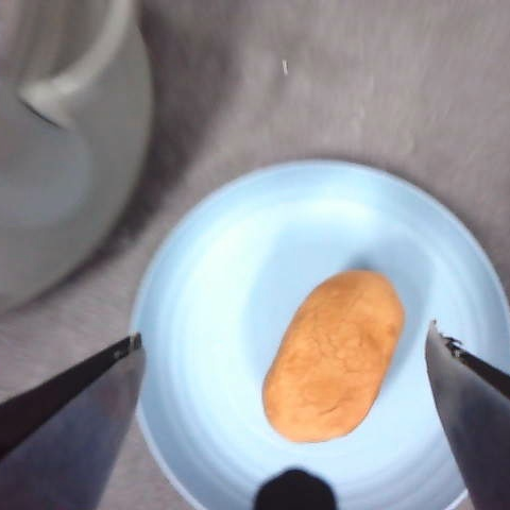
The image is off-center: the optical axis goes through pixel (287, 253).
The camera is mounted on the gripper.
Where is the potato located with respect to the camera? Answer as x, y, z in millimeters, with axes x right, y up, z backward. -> (21, -46, -215)
